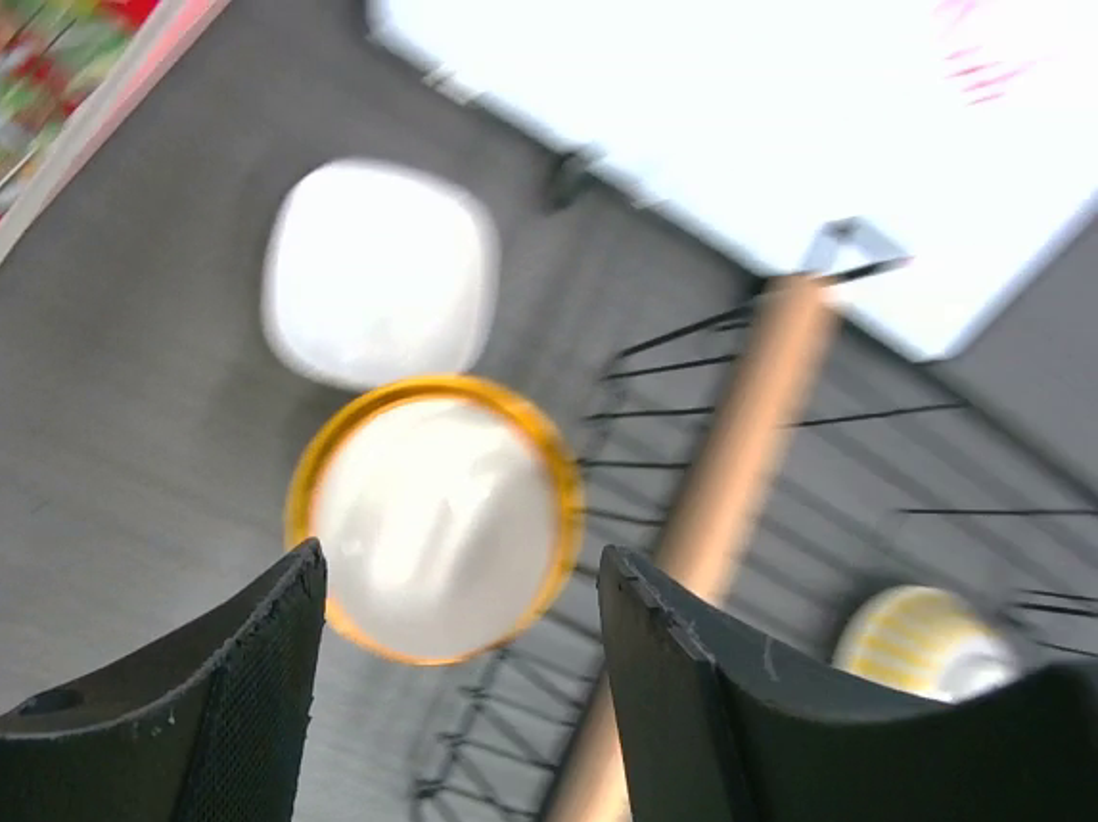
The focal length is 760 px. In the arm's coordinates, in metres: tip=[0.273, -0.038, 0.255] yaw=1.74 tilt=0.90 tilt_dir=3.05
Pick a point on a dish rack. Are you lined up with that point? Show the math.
Dish rack: pixel (769, 409)
Going straight down, the gripper lands at: (352, 504)
Offset right in the image: about 0.119 m
Offset up in the image: about 0.035 m
Image right, in the arm's axes = (cos(yaw), sin(yaw)) = (cos(1.74), sin(1.74)) = (-0.168, 0.986)
Image up, in the arm's axes = (-sin(yaw), cos(yaw)) = (-0.986, -0.168)
Move = offset right * image right + offset up * image up = 0.119 * (-0.168, 0.986) + 0.035 * (-0.986, -0.168) = (-0.055, 0.111) m
Goal = tip + move = (0.273, -0.038) + (-0.055, 0.111) = (0.218, 0.073) m
Length of the move = sqrt((-0.055)^2 + 0.111^2) = 0.124 m
Lined up (within 0.02 m)? 0.124 >= 0.02, so no
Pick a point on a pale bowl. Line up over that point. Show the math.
Pale bowl: pixel (380, 269)
Going straight down, the gripper lands at: (352, 504)
Offset right in the image: about 0.025 m
Offset up in the image: about 0.110 m
Image right, in the arm's axes = (cos(yaw), sin(yaw)) = (cos(1.74), sin(1.74)) = (-0.168, 0.986)
Image up, in the arm's axes = (-sin(yaw), cos(yaw)) = (-0.986, -0.168)
Move = offset right * image right + offset up * image up = 0.025 * (-0.168, 0.986) + 0.110 * (-0.986, -0.168) = (-0.113, 0.006) m
Goal = tip + move = (0.273, -0.038) + (-0.113, 0.006) = (0.160, -0.032) m
Length of the move = sqrt((-0.113)^2 + 0.006^2) = 0.113 m
Lined up already (within 0.02 m)? 0.113 >= 0.02, so no
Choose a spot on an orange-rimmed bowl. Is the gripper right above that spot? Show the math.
Orange-rimmed bowl: pixel (434, 518)
Going straight down, the gripper lands at: (352, 504)
Offset right in the image: about 0.032 m
Offset up in the image: about -0.005 m
Image right, in the arm's axes = (cos(yaw), sin(yaw)) = (cos(1.74), sin(1.74)) = (-0.168, 0.986)
Image up, in the arm's axes = (-sin(yaw), cos(yaw)) = (-0.986, -0.168)
Move = offset right * image right + offset up * image up = 0.032 * (-0.168, 0.986) + (-0.005) * (-0.986, -0.168) = (0.000, 0.032) m
Goal = tip + move = (0.273, -0.038) + (0.000, 0.032) = (0.273, -0.006) m
Length of the move = sqrt(0.000^2 + 0.032^2) = 0.032 m
Lined up (within 0.02 m)? 0.032 >= 0.02, so no
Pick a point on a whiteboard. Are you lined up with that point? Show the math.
Whiteboard: pixel (734, 115)
Going straight down, the gripper lands at: (352, 504)
Offset right in the image: about 0.201 m
Offset up in the image: about 0.193 m
Image right, in the arm's axes = (cos(yaw), sin(yaw)) = (cos(1.74), sin(1.74)) = (-0.168, 0.986)
Image up, in the arm's axes = (-sin(yaw), cos(yaw)) = (-0.986, -0.168)
Move = offset right * image right + offset up * image up = 0.201 * (-0.168, 0.986) + 0.193 * (-0.986, -0.168) = (-0.224, 0.166) m
Goal = tip + move = (0.273, -0.038) + (-0.224, 0.166) = (0.049, 0.128) m
Length of the move = sqrt((-0.224)^2 + 0.166^2) = 0.279 m
Lined up (within 0.02 m)? 0.279 >= 0.02, so no
